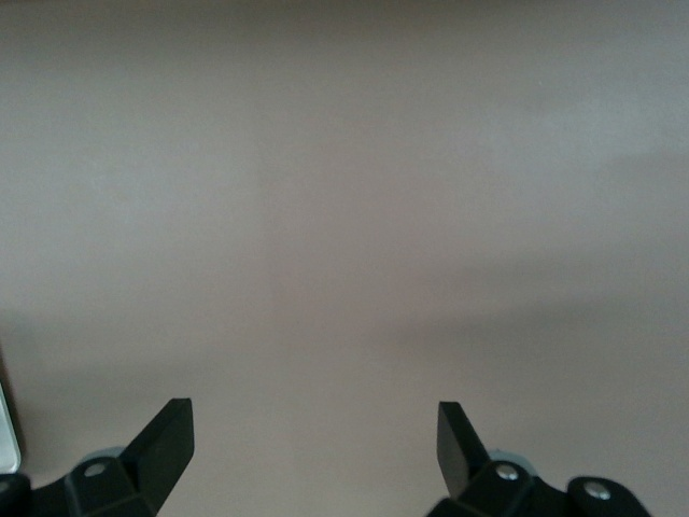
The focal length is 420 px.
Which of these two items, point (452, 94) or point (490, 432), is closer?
point (452, 94)

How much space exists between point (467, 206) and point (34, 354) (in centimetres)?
57.8

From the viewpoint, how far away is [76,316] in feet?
1.707

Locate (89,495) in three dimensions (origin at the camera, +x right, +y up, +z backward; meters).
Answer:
(-0.060, -0.055, -0.097)

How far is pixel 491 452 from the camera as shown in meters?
0.555

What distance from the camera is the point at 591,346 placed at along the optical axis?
54.3cm

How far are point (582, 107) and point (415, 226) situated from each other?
0.252 metres

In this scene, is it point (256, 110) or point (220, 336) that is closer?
point (256, 110)

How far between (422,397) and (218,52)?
1.632 ft

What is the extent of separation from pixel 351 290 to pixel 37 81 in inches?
17.62

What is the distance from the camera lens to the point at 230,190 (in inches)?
19.95

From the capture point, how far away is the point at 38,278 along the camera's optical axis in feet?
1.684

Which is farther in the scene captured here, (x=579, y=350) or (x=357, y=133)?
(x=579, y=350)

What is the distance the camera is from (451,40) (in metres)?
0.493

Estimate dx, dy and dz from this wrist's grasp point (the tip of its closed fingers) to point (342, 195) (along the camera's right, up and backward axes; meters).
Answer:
(0.006, 0.139, -0.347)

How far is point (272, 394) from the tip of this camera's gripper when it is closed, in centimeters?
40.2

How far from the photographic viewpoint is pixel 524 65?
498mm

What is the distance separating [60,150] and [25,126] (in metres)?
0.048

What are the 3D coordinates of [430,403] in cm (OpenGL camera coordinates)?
(10.9, -18.8, -54.6)

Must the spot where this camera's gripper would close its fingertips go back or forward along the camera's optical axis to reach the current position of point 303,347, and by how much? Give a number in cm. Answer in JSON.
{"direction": "forward", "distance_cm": 36.9}

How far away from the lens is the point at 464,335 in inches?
21.12

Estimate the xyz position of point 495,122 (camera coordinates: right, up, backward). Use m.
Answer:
(0.181, 0.168, -0.506)

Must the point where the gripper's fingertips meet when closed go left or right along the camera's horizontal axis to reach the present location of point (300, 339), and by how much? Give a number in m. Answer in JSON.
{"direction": "left", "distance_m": 0.048}

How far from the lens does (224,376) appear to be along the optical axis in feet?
1.754

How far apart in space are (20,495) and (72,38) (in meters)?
0.553
